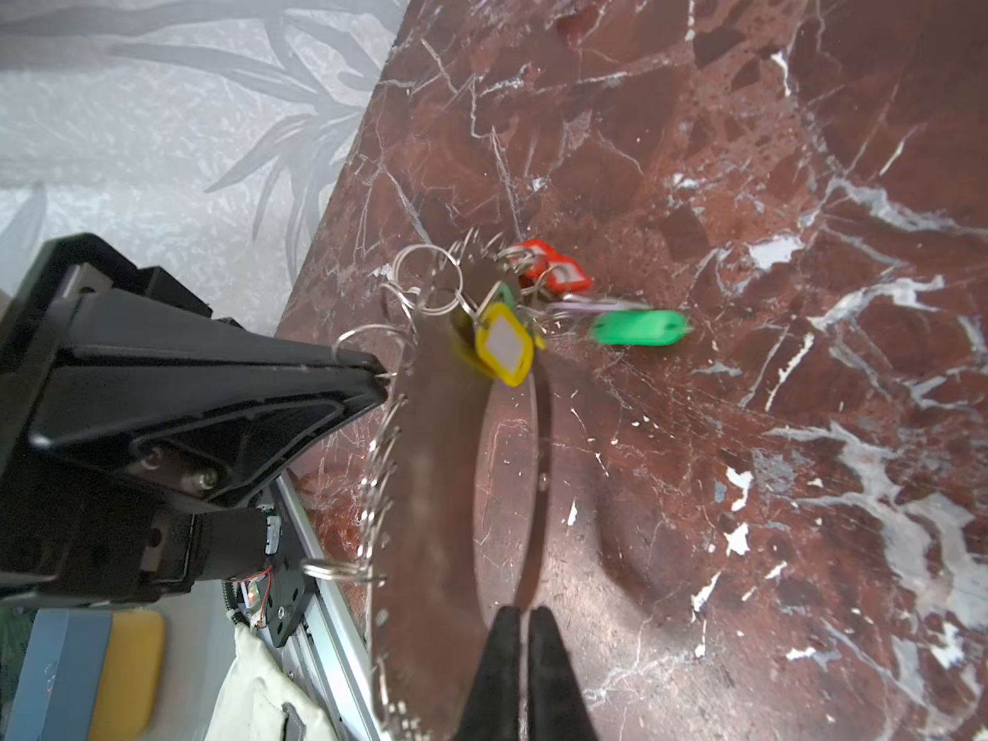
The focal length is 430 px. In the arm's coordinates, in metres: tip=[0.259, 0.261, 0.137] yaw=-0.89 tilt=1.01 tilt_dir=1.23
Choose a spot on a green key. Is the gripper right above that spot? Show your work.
Green key: at (628, 327)
Going straight down, the gripper lands at: (699, 582)
Offset right in the image ≈ -0.013 m
Offset up in the image ≈ 0.114 m
Image right, in the arm's axes = (cos(yaw), sin(yaw)) = (cos(-0.89), sin(-0.89)) = (0.629, -0.777)
Image up, in the arm's axes = (-sin(yaw), cos(yaw)) = (0.777, 0.629)
Move = offset right × image right + offset up × image up = -0.013 × (0.629, -0.777) + 0.114 × (0.777, 0.629) = (0.080, 0.082) m
New position = tip + move = (0.259, 0.261) + (0.080, 0.082) = (0.339, 0.343) m
Length of the move = √(0.080² + 0.082²) = 0.115 m
Lined up (within 0.02 m)? 0.115 ≥ 0.02, so no
